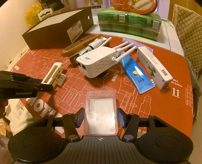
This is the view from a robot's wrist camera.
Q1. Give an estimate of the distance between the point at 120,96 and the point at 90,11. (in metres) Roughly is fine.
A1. 0.45

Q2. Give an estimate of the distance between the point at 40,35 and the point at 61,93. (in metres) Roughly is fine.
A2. 0.32

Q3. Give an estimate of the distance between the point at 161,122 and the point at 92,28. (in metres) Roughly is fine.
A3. 0.50

